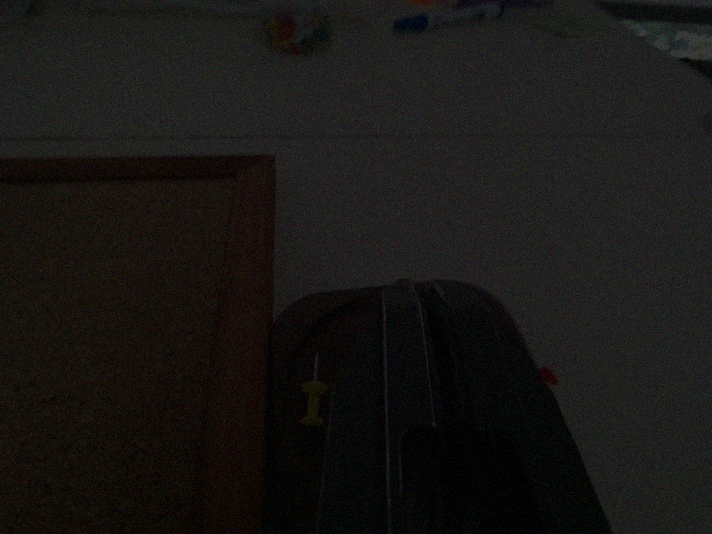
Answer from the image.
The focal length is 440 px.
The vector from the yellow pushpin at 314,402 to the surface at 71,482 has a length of 70 mm.
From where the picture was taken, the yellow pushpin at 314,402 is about 137 mm away.
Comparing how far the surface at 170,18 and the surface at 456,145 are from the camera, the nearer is the surface at 456,145.
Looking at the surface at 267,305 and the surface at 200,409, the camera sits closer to the surface at 200,409.
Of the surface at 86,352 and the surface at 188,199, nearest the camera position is the surface at 86,352.
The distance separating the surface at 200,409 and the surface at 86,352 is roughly 48 mm.
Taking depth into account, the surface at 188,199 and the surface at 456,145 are 164 mm apart.
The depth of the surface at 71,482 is 120 mm.
